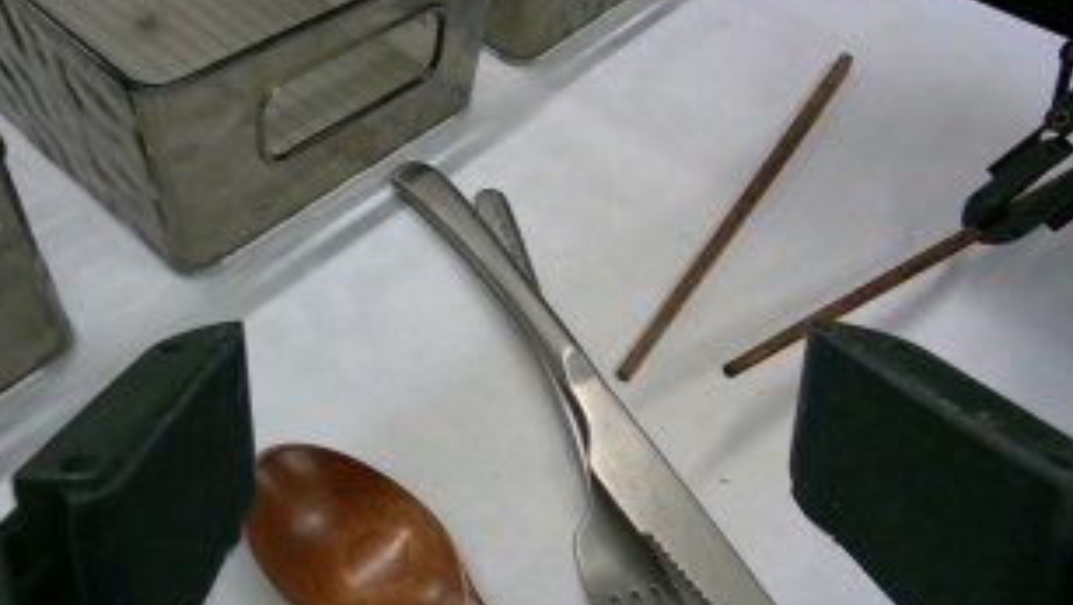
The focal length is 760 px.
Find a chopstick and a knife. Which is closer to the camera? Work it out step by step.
Chopstick: at (788, 145), depth ~ 34.0 cm
Knife: at (651, 494), depth ~ 21.3 cm
Comparison: 21.3 < 34.0
Closer: knife
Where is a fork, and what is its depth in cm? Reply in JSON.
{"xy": [637, 599], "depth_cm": 20.5}
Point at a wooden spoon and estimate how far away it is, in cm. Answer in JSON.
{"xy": [347, 543], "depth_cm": 19.1}
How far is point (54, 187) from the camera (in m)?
0.269
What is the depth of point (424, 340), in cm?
25.2
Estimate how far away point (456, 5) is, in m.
0.271
